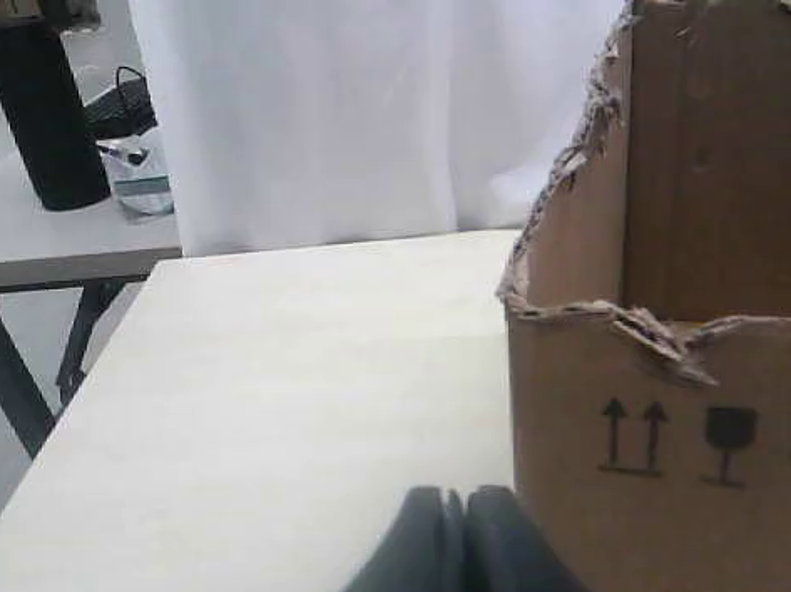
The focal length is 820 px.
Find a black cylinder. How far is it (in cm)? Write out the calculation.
Position in the image: (25, 57)
Edge pixels: (10, 126), (78, 98)
Size in the image = √((78 - 10)² + (126 - 98)²) = 74 px
Actual size ≈ 6.7 cm
Depth = focal length × actual size / size in the image = 820 × 6.7 / 74 = 74.2 cm
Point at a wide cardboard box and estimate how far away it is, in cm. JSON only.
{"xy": [768, 480], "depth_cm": 16.6}
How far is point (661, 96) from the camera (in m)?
0.40
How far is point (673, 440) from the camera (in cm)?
16.7
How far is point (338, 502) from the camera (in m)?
0.41
